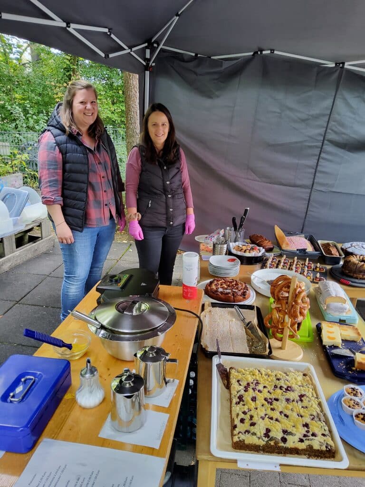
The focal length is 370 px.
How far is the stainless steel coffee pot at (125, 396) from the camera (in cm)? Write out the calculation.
Opposite edges: (128, 368), (127, 433)
Physical size parallel to the image plane: about 16.6 cm
Size in pixels = sqrt((128 - 127)^2 + (433 - 368)^2) = 65 px
Depth = focal length * physical size / size in pixels = 370 * 16.6 / 65 = 94.5 cm
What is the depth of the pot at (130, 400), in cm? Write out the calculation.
Opposite edges: (127, 368), (126, 433)
Physical size parallel to the image plane: about 16.7 cm
Size in pixels = sqrt((127 - 126)^2 + (433 - 368)^2) = 65 px
Depth = focal length * physical size / size in pixels = 370 * 16.7 / 65 = 95.1 cm
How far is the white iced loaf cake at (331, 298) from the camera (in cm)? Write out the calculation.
Opposite edges: (333, 281), (333, 315)
Physical size parallel to the image plane: about 18.1 cm
Size in pixels = 315 - 281 = 34 px
Depth = focal length * physical size / size in pixels = 370 * 18.1 / 34 = 197.0 cm
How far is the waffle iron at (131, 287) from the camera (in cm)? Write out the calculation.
Opposite edges: (95, 288), (158, 280)
Physical size parallel to the image plane: about 25.6 cm
Size in pixels = sqrt((158 - 95)^2 + (288 - 280)^2) = 64 px
Depth = focal length * physical size / size in pixels = 370 * 25.6 / 64 = 148.0 cm
